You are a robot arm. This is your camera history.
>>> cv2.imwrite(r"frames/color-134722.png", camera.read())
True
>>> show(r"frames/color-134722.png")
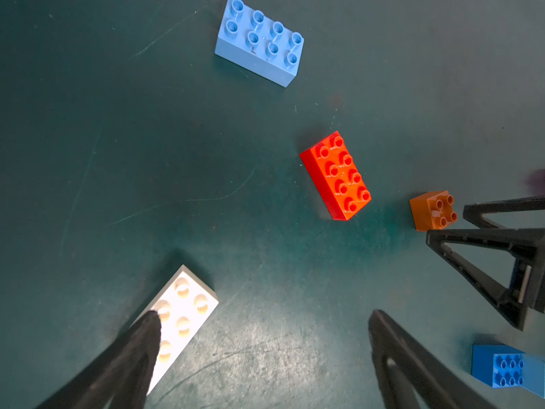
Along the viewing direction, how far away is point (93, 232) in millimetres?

about 139 mm

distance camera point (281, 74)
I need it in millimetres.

about 179 mm

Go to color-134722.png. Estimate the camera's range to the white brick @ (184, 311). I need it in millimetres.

about 140 mm

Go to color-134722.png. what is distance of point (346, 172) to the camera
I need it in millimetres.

about 190 mm

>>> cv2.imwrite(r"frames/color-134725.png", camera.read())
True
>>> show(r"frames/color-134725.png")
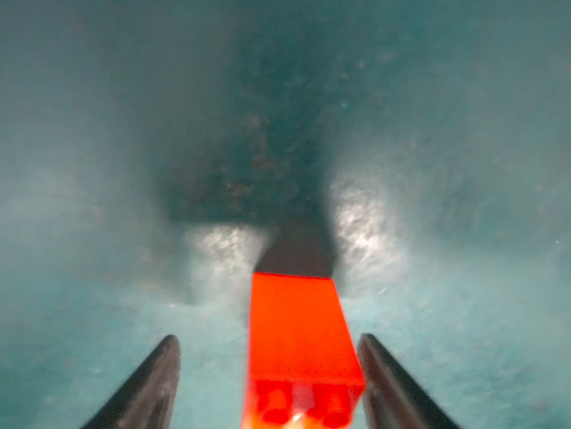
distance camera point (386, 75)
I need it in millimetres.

about 71 mm

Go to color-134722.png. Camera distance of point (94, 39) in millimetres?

about 142 mm

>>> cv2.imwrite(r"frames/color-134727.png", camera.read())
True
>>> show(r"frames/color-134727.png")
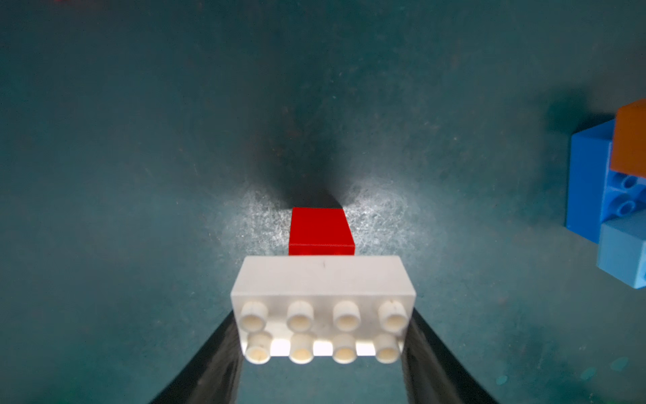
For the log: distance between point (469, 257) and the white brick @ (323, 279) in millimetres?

about 127 mm

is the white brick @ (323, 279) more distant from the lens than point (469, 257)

no

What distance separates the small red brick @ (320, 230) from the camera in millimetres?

about 114 mm

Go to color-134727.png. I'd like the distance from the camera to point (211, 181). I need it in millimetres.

about 129 mm

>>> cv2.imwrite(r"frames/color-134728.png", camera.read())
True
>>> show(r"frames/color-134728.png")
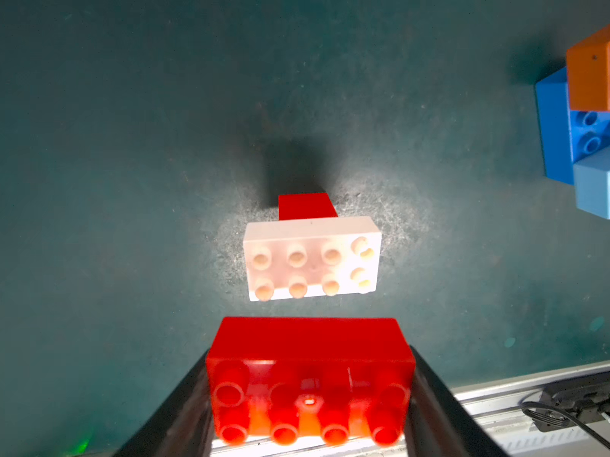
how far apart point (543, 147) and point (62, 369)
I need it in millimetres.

about 384 mm

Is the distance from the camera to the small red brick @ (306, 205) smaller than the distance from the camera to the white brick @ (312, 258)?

no

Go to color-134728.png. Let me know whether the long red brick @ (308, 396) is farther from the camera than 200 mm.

no

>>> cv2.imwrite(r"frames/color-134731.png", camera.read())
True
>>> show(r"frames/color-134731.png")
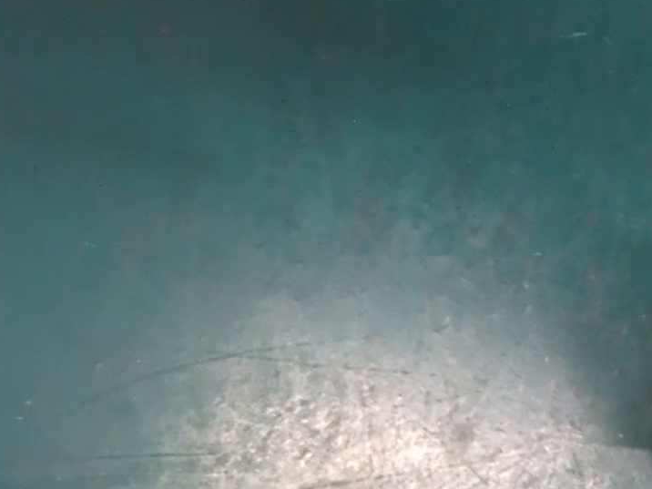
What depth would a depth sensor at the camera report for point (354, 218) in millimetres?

about 188 mm

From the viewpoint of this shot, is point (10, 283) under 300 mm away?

yes

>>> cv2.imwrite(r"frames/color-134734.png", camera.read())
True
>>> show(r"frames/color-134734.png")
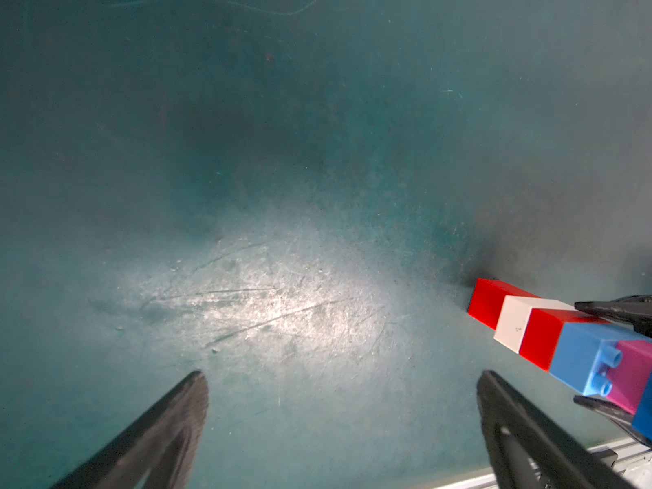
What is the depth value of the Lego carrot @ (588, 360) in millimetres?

about 144 mm

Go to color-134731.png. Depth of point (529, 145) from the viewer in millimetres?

about 184 mm

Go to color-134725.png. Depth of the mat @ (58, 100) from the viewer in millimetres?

about 68 mm

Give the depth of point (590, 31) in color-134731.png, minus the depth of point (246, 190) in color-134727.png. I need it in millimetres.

47 mm

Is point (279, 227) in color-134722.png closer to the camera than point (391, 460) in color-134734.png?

yes

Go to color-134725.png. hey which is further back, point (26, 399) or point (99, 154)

point (26, 399)

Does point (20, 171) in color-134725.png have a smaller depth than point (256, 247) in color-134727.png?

yes

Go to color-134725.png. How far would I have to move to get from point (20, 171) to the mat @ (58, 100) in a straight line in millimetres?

about 27 mm

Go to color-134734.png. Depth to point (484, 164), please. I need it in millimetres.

about 198 mm

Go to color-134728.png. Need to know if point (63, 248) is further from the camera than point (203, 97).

yes

